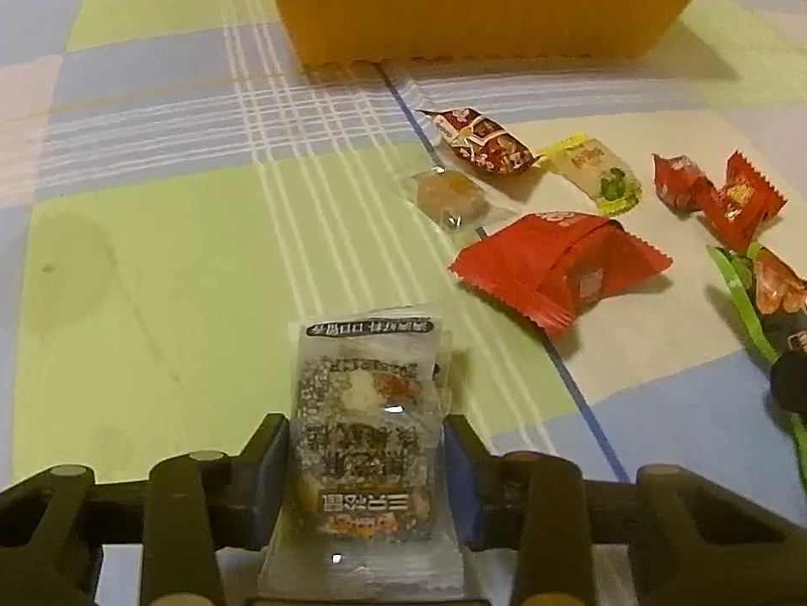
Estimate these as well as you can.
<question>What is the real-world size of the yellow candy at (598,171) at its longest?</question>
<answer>4.3 centimetres</answer>
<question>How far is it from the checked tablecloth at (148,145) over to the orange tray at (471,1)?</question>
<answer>17.0 centimetres</answer>
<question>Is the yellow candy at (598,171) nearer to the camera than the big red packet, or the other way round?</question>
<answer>the big red packet</answer>
